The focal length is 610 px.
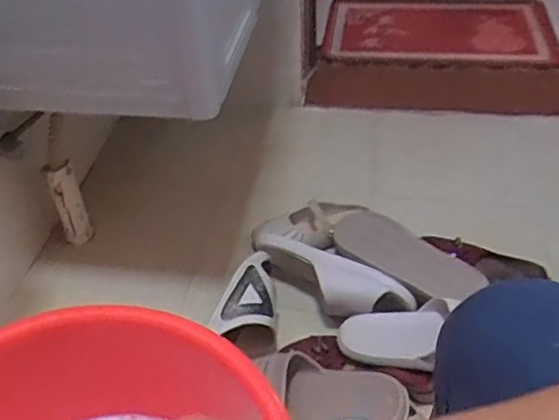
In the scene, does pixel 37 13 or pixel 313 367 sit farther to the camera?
pixel 313 367

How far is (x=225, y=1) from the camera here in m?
0.806

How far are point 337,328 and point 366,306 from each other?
0.056 metres

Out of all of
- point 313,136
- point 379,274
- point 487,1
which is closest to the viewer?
point 379,274

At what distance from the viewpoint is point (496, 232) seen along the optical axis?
1.304m

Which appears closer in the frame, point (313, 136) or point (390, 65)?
point (313, 136)

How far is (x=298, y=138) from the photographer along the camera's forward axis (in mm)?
1308

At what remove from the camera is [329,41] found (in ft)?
5.340

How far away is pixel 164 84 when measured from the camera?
743 mm

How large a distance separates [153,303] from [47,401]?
0.443 meters

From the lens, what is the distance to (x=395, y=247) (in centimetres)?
101.3

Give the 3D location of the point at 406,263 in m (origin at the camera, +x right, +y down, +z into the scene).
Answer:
(0.207, 0.087, 1.017)

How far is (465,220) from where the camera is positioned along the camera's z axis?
1.293 meters

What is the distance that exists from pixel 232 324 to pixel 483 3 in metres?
1.389

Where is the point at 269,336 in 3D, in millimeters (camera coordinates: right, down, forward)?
(-14, 181, 884)

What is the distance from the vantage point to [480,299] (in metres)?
0.439

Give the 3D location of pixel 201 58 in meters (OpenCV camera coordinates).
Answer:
(-0.096, -0.186, 0.750)

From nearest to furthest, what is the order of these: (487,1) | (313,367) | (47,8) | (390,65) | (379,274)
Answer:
(47,8) → (313,367) → (379,274) → (390,65) → (487,1)

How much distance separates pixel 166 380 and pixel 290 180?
0.723 metres

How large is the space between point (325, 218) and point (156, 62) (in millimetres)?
481

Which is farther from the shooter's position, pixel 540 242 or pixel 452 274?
pixel 540 242

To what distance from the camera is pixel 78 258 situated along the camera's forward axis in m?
1.175

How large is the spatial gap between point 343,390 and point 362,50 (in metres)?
1.068
